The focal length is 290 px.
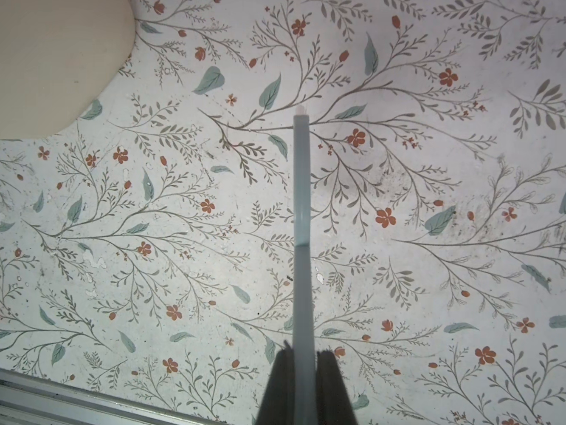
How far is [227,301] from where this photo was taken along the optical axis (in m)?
0.319

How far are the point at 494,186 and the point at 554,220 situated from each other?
60 mm

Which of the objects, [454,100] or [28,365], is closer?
[454,100]

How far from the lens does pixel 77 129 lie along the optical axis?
322 millimetres

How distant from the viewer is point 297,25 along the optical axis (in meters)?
0.255

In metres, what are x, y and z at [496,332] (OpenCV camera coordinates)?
(0.208, 0.109, 0.262)

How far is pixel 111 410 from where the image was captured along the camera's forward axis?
383mm

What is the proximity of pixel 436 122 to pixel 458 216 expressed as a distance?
8.3 centimetres

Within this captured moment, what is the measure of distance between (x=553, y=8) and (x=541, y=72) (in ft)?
0.150

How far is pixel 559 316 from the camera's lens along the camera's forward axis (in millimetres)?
246

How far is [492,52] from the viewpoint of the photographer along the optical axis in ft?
0.734

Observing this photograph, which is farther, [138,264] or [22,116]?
[138,264]

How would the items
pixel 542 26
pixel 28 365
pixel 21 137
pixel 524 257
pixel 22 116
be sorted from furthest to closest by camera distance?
pixel 28 365, pixel 21 137, pixel 22 116, pixel 524 257, pixel 542 26

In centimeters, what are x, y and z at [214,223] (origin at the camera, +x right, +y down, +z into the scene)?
(-7.0, 1.0, 30.6)

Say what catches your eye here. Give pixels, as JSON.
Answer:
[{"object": "pale brush", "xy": [301, 204]}]

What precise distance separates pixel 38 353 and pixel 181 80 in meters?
0.365

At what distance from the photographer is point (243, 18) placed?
26.5 centimetres

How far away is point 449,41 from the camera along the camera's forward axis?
230 millimetres
